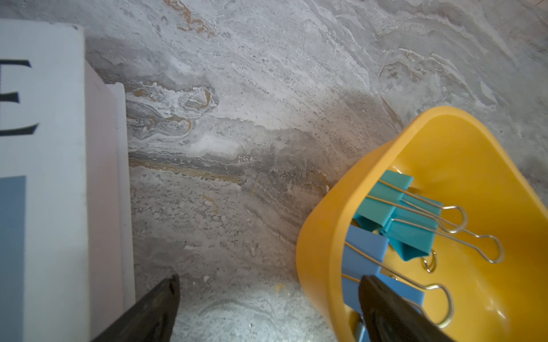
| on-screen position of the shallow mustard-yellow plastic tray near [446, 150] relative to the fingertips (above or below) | above |
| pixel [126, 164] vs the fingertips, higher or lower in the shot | higher |
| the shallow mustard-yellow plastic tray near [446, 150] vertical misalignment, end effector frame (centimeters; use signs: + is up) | 4.0 |
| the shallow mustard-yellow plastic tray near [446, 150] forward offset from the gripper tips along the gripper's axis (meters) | 0.064 |
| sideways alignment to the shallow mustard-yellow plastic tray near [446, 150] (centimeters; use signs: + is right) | 12.3 |
